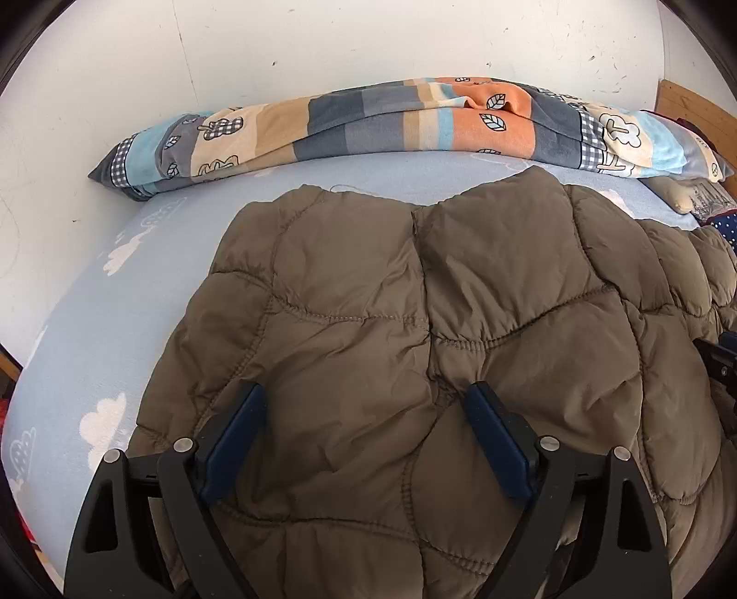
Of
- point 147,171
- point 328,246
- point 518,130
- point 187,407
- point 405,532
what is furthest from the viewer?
point 147,171

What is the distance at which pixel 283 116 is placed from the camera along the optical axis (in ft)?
1.543

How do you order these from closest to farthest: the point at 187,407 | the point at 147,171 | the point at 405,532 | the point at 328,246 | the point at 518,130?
the point at 405,532 → the point at 187,407 → the point at 328,246 → the point at 518,130 → the point at 147,171

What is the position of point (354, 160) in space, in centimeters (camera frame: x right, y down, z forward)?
(-2.3, -28.4, 49.3)

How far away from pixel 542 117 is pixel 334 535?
2.187 feet

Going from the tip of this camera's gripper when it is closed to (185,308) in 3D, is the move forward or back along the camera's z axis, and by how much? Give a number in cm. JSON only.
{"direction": "forward", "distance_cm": 14.4}

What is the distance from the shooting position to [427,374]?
11.0 centimetres

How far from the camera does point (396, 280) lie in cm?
13.1

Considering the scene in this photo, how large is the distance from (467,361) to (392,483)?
5.5 cm

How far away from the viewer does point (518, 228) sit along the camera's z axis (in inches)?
4.54

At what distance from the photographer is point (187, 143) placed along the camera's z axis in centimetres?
45.2

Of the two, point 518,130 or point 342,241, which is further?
point 518,130

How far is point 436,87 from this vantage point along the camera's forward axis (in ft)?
1.490

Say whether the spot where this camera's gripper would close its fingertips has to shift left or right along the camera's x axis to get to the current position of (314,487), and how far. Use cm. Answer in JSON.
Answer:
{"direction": "left", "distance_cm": 1.9}

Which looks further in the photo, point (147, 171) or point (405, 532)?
point (147, 171)

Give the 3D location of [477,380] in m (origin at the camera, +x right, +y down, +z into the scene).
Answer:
(0.044, 0.028, 0.104)

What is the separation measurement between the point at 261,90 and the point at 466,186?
0.882 meters

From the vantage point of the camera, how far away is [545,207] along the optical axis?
0.112 meters

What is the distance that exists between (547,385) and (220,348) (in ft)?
0.446

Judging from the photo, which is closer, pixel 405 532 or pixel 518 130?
pixel 405 532

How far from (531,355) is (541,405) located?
0.020 m

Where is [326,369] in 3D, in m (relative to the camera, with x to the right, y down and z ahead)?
(-0.015, 0.023, 0.107)

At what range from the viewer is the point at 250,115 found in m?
0.481

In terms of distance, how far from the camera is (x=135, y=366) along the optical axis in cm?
22.8

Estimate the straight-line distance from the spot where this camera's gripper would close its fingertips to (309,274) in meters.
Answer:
0.058

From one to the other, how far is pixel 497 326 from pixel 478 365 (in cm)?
1.8

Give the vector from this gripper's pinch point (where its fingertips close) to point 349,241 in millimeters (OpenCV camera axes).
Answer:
(-8, -68, 8)
